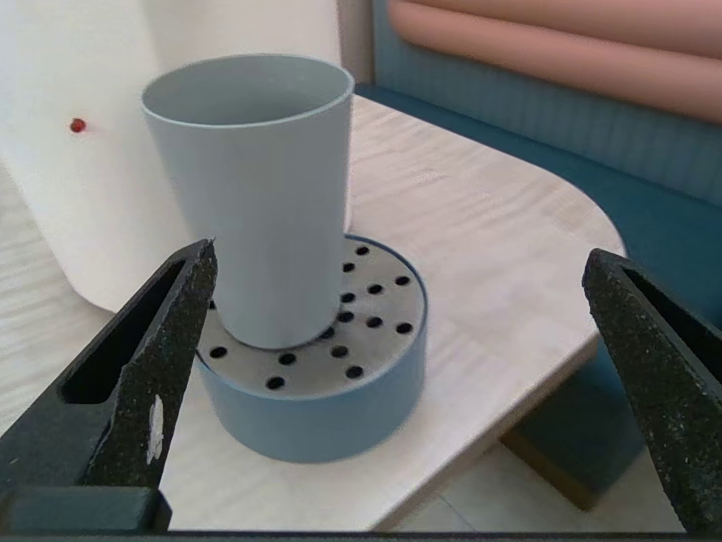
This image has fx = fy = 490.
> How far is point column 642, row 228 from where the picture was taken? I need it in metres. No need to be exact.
0.84
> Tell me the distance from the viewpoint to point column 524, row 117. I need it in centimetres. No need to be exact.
113
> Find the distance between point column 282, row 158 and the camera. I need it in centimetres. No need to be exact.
17
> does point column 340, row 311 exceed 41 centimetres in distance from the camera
No
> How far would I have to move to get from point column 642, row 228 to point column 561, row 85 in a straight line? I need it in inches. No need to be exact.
14
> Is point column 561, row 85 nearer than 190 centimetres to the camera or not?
Yes
